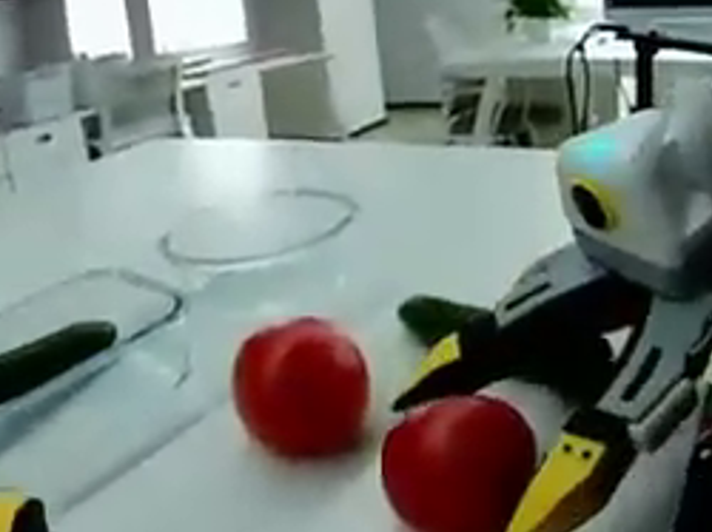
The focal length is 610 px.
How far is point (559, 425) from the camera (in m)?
0.307
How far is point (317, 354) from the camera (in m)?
0.302
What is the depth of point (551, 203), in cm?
64.0
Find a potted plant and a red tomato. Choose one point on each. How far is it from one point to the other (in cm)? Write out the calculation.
Potted plant: at (534, 1), depth: about 270.7 cm
Red tomato: at (297, 371), depth: about 29.4 cm
Gap in the image plane: about 134.2 cm
Depth gap = 270.7 - 29.4 = 241.3 cm
Straight-line distance = sqrt(gap in the image plane^2 + depth gap^2) = sqrt(134.2^2 + 241.3^2) = 276.1 cm
